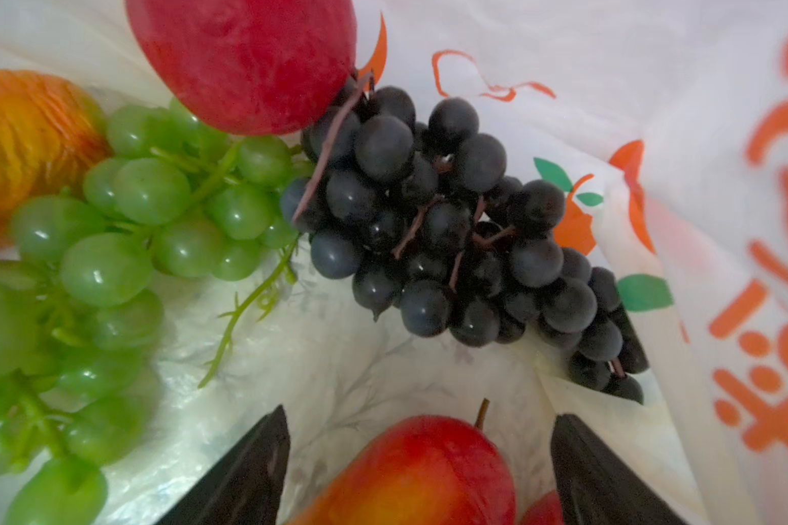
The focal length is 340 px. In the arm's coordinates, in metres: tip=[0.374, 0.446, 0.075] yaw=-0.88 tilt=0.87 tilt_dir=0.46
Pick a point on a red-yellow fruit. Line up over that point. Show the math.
Red-yellow fruit: pixel (403, 486)
Going straight down, the gripper lands at: (410, 430)
Offset right in the picture ≈ -0.004 m
Offset up in the picture ≈ -0.012 m
Picture right, in the arm's axes = (cos(yaw), sin(yaw)) = (cos(-0.88), sin(-0.88)) = (0.637, -0.771)
Picture up, in the arm's axes = (-sin(yaw), cos(yaw)) = (0.771, 0.637)
Move = offset right * picture right + offset up * picture up = -0.004 * (0.637, -0.771) + (-0.012) * (0.771, 0.637) = (-0.012, -0.005) m
Goal = tip + move = (0.374, 0.446) + (-0.012, -0.005) = (0.362, 0.441) m
Distance to move = sqrt((-0.012)^2 + (-0.005)^2) = 0.013 m
Lined up before the move (within 0.02 m)? 0.013 < 0.02, so yes
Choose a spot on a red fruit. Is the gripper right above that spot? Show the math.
Red fruit: pixel (238, 33)
Going straight down, the gripper lands at: (410, 430)
Offset right in the picture ≈ -0.058 m
Offset up in the picture ≈ 0.084 m
Picture right, in the arm's axes = (cos(yaw), sin(yaw)) = (cos(-0.88), sin(-0.88)) = (0.637, -0.771)
Picture up, in the arm's axes = (-sin(yaw), cos(yaw)) = (0.771, 0.637)
Move = offset right * picture right + offset up * picture up = -0.058 * (0.637, -0.771) + 0.084 * (0.771, 0.637) = (0.028, 0.098) m
Goal = tip + move = (0.374, 0.446) + (0.028, 0.098) = (0.402, 0.544) m
Distance to move = sqrt(0.028^2 + 0.098^2) = 0.102 m
Lined up (within 0.02 m)? 0.102 >= 0.02, so no
